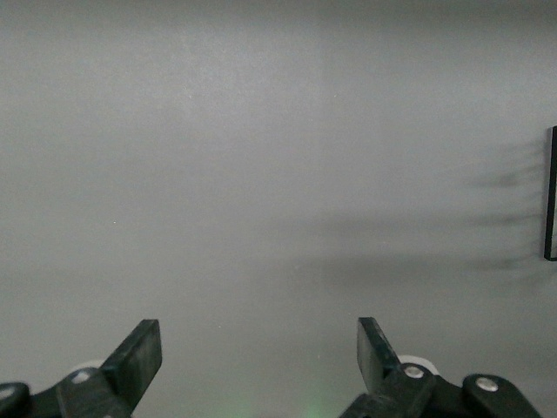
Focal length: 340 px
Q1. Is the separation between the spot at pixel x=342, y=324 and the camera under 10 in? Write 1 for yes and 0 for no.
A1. 0

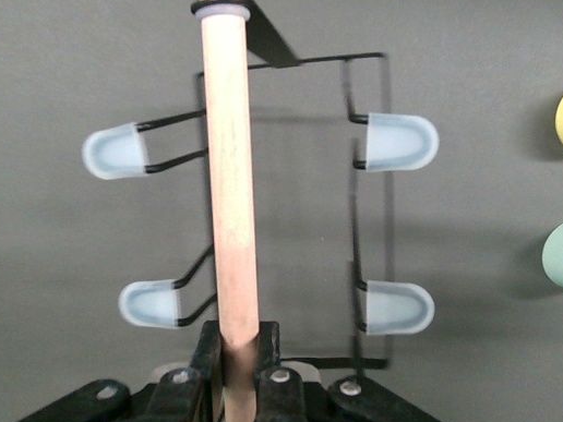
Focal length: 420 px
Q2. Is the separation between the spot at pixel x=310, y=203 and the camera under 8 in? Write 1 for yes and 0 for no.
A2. 0

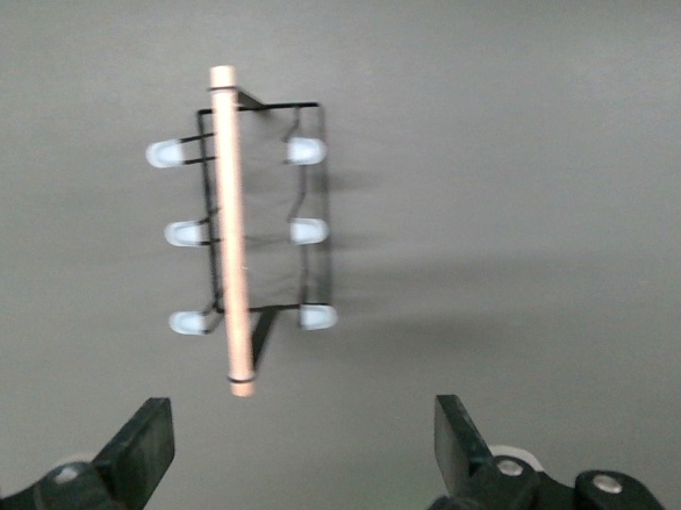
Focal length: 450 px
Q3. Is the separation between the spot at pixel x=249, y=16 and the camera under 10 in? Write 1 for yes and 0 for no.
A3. 0

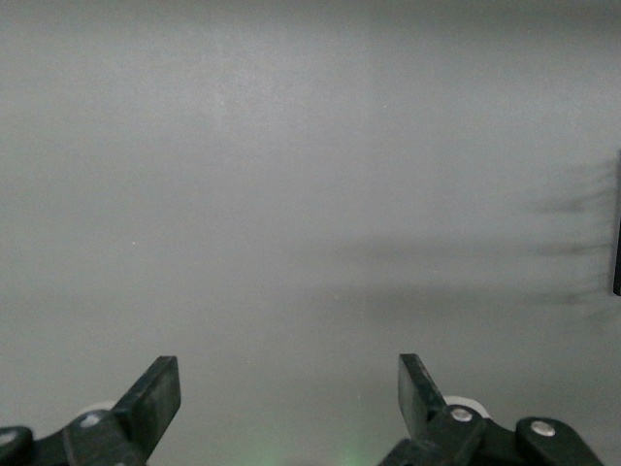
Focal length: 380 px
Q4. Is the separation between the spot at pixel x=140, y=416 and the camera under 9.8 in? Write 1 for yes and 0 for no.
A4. 1

